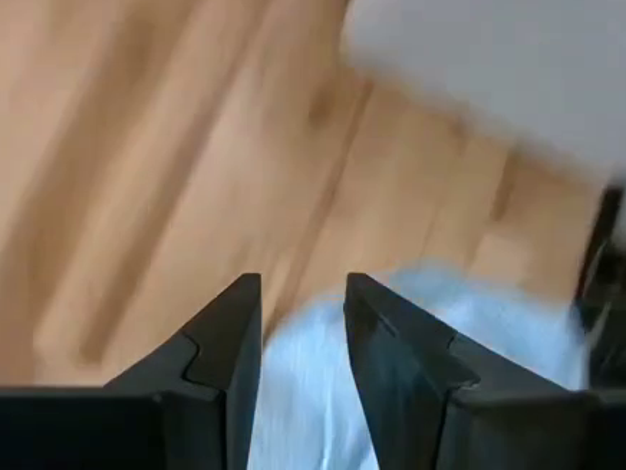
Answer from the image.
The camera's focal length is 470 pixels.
how far the pale blue cloth at x=302, y=411 from gripper fingers
A) 47.4 centimeters
B) 22.5 centimeters
Answer: B
